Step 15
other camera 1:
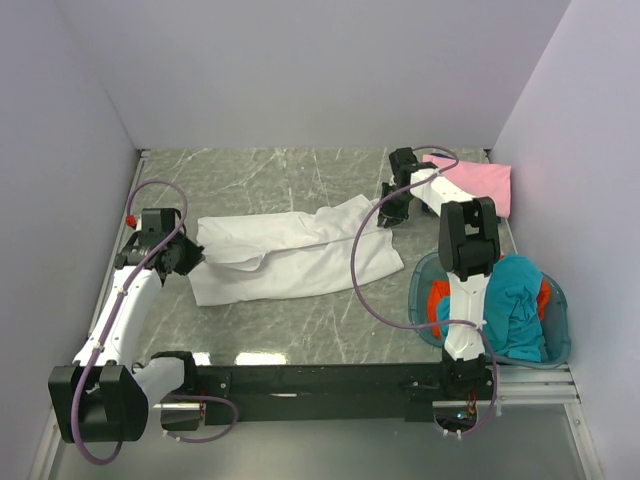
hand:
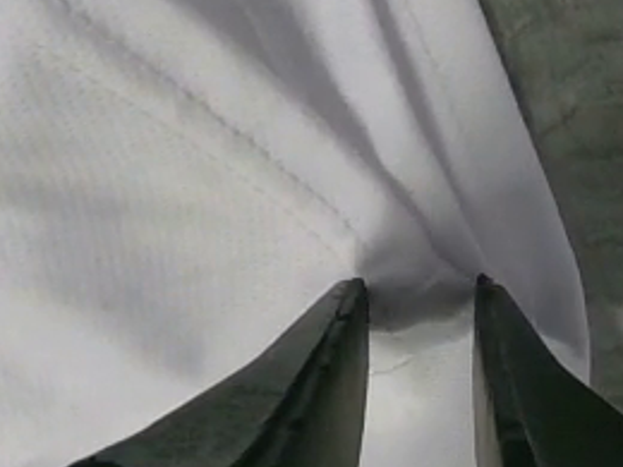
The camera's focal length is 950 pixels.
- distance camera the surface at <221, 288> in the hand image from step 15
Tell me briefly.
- That's 15.7 cm.
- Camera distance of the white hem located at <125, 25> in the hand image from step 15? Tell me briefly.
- Estimated at 12.7 cm.
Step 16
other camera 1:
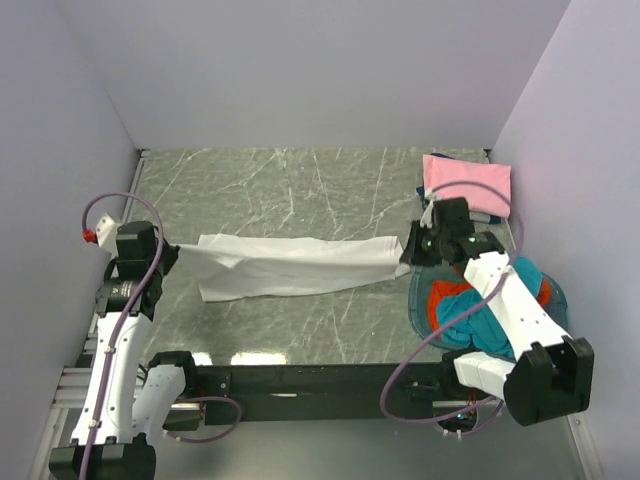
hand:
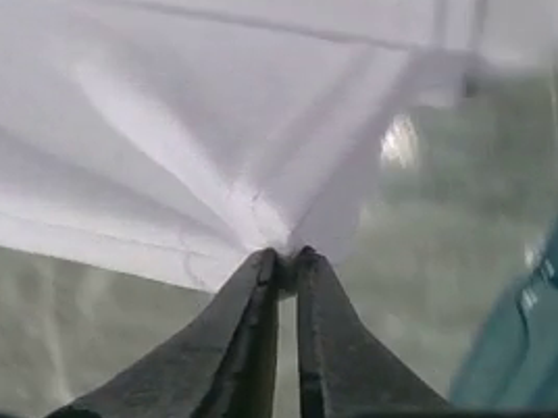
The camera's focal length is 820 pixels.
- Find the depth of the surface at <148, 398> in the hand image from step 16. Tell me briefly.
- About 8.4 cm.
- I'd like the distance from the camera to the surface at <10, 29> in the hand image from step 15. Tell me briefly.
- The depth is 13.1 cm.
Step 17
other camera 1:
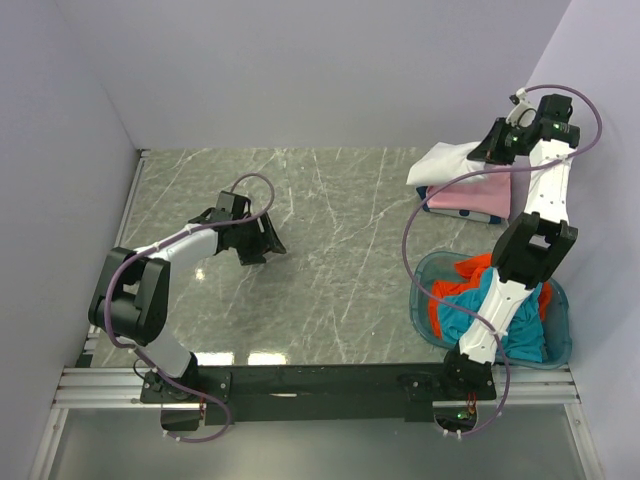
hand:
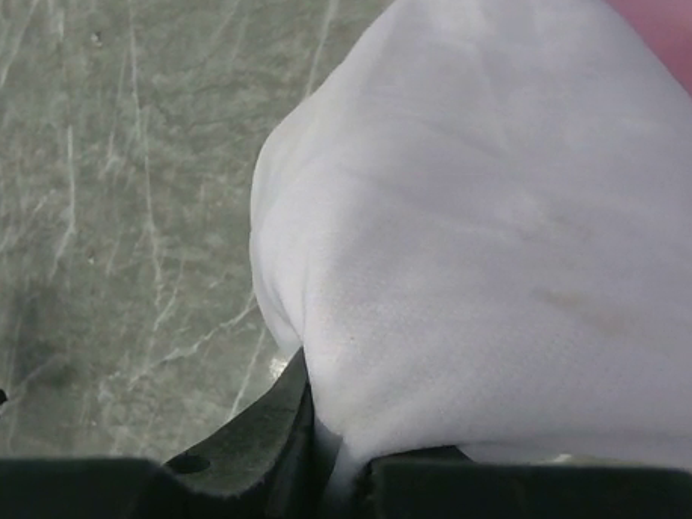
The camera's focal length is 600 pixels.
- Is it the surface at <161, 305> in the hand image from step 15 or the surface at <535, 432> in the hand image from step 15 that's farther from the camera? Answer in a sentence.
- The surface at <161, 305> in the hand image from step 15 is the more distant one.
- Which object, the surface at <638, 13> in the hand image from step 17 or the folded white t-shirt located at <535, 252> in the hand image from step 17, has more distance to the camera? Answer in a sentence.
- The surface at <638, 13> in the hand image from step 17 is the more distant one.
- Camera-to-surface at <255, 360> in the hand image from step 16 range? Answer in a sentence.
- The surface at <255, 360> in the hand image from step 16 sits about 9.8 cm away.
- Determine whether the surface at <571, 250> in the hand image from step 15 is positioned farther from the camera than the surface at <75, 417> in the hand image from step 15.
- Nope.
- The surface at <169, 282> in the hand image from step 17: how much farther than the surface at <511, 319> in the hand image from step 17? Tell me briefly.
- 39.8 cm behind.
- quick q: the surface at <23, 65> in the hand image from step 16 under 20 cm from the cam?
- Nope.
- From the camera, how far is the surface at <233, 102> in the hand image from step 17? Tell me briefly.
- About 46.0 cm from the camera.
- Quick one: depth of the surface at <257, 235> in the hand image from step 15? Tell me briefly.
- About 14.9 cm from the camera.
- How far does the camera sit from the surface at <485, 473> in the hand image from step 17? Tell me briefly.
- 3.3 cm.
